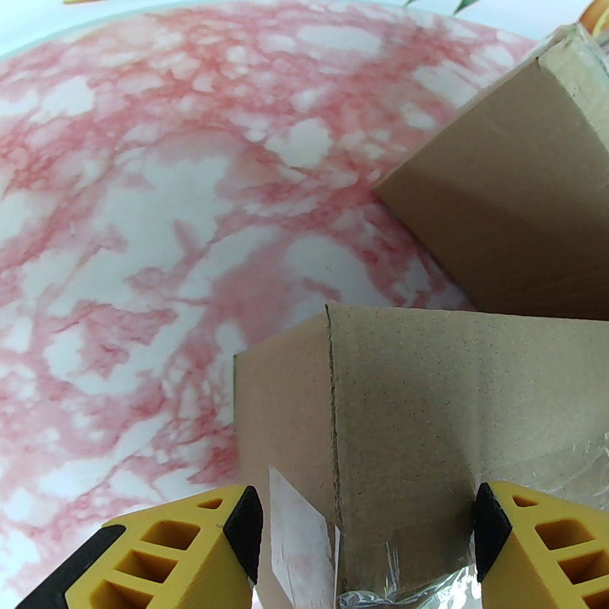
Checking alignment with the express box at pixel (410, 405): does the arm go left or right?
right
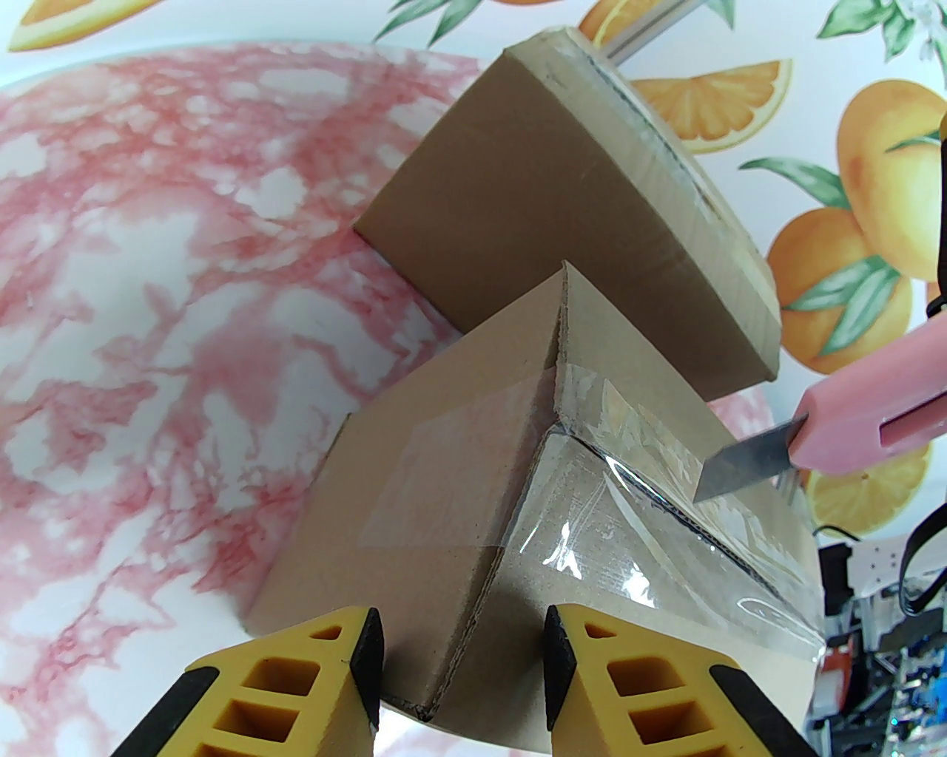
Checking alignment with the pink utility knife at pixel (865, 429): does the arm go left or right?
right
